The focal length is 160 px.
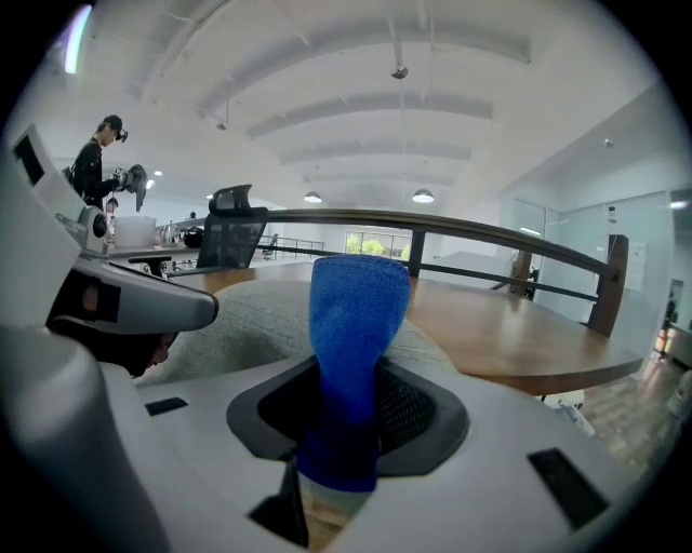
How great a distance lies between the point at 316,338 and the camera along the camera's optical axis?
0.302ft

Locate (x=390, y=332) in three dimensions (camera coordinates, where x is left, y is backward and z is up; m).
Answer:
(-0.024, -0.086, -0.031)

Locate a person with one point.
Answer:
(95,163)

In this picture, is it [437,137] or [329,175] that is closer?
[437,137]

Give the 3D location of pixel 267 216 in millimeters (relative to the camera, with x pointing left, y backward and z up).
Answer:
(393, -741, 301)

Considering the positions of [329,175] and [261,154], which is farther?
[329,175]

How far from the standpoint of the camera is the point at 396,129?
2.688 m

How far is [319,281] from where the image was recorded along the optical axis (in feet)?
0.315

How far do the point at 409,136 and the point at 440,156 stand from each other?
0.960 metres

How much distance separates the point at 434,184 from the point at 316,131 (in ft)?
11.813

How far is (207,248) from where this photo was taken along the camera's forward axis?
30.61 inches

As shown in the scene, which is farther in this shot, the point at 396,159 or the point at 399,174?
the point at 399,174

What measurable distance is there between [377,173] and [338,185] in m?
1.441

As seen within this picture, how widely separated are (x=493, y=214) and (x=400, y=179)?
2947 millimetres

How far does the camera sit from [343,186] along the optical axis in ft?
16.943

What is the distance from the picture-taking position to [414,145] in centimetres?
301.9

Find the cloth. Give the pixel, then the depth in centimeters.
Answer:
(351, 346), 8.0 centimeters

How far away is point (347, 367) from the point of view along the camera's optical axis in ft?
0.260

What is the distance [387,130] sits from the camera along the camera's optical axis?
2774 mm
